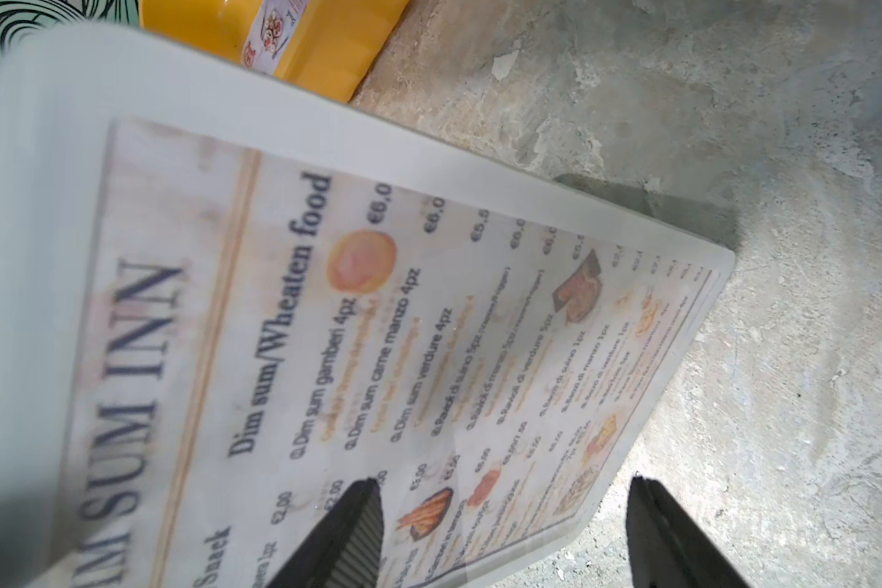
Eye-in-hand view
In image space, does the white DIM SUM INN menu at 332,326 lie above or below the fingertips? In the image, the white DIM SUM INN menu at 332,326 is above the fingertips.
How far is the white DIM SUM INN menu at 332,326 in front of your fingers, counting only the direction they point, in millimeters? 12 millimeters forward.
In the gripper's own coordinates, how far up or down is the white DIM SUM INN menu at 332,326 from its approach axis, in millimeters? It's 36 millimeters up in the gripper's frame.
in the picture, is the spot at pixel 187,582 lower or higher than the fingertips In the picture, the spot at pixel 187,582 appears lower than the fingertips.
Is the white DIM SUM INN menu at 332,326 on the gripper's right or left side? Left, as far as I can tell.
